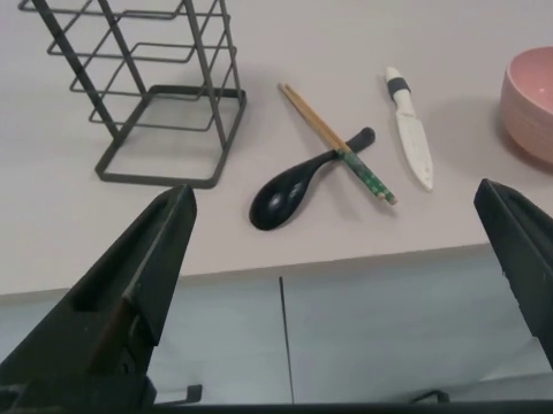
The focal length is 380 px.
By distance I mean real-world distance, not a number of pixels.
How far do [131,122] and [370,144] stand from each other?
0.26m

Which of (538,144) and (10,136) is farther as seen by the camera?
(10,136)

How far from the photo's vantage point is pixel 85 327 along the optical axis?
77 mm

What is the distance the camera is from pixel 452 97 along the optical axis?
1.460 feet

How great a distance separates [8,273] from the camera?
318 mm

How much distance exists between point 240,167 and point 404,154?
0.547ft

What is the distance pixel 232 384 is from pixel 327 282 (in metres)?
0.36

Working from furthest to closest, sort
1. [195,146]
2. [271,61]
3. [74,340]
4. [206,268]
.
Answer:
[271,61], [195,146], [206,268], [74,340]

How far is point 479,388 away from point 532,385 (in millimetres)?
147

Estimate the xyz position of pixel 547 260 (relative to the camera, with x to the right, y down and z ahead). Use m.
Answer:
(0.066, 0.013, 0.086)

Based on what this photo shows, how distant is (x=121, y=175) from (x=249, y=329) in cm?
21.4

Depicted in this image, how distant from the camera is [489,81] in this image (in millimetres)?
468

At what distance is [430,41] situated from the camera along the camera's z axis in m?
0.54

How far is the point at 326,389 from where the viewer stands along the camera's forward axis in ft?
2.41

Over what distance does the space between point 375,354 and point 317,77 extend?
423 millimetres

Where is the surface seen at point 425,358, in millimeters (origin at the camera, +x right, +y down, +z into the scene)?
(262, 267, 638)

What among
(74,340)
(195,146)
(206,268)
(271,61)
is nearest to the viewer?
(74,340)

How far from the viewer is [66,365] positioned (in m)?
0.07

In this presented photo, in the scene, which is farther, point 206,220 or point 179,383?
point 179,383

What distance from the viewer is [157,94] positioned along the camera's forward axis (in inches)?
18.29

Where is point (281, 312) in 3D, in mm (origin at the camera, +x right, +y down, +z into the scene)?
(6, 113, 404)

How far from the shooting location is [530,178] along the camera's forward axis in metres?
0.35

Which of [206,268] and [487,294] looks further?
[487,294]
